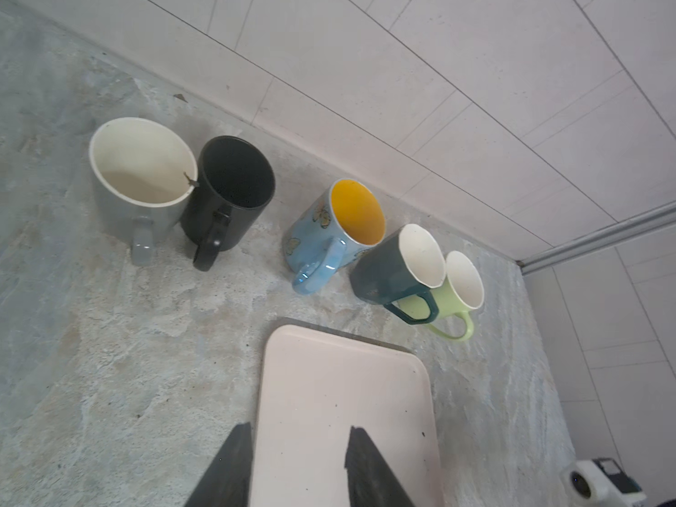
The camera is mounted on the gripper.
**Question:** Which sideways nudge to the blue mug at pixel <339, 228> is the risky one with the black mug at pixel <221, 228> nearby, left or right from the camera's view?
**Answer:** left

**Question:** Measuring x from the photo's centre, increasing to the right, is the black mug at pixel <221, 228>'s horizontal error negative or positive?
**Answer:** negative

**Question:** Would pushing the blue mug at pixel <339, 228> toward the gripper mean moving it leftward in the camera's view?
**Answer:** yes

